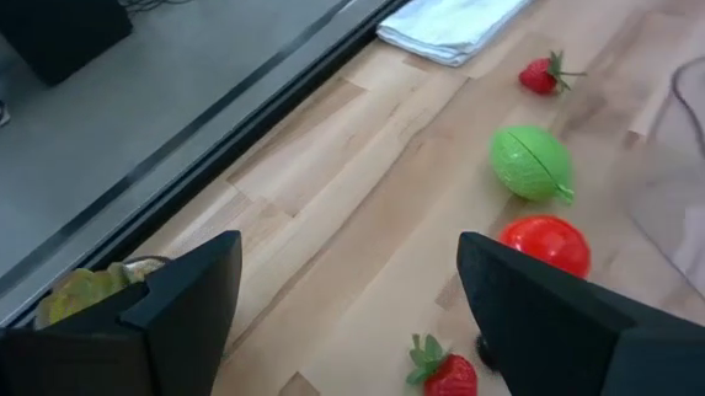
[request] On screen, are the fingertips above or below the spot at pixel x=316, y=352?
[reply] above
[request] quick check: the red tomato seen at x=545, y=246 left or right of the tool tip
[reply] right
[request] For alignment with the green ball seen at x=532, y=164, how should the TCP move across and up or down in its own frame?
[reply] right: 5.6 inches, down: 1.2 inches
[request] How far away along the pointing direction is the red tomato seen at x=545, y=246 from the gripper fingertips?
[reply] 4.7 inches
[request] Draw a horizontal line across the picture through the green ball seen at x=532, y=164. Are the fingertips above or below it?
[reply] below
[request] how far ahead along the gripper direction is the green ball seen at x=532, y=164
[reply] 6.8 inches
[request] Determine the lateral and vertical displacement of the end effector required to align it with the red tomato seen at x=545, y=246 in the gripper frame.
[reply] right: 5.2 inches, down: 2.7 inches
